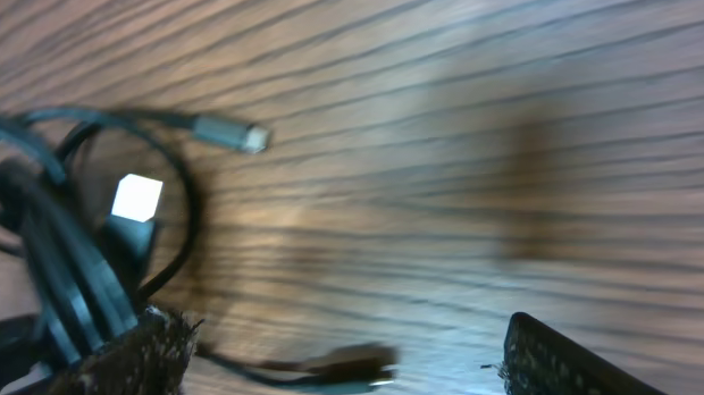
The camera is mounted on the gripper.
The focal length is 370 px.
Prompt: the depth at the spot at x=48, y=36?
Response: approximately 16.3 cm

Prompt: Compute the depth of the spot at x=284, y=22 in camera coordinates.
Response: approximately 12.5 cm

Prompt: How far from the camera would you say the spot at x=33, y=216 is?
Response: approximately 12.1 cm

Prompt: Compute the depth of the spot at x=399, y=240 in camera coordinates.
Response: approximately 12.8 cm

Prompt: Quick one: depth of the spot at x=140, y=218?
Response: approximately 13.2 cm

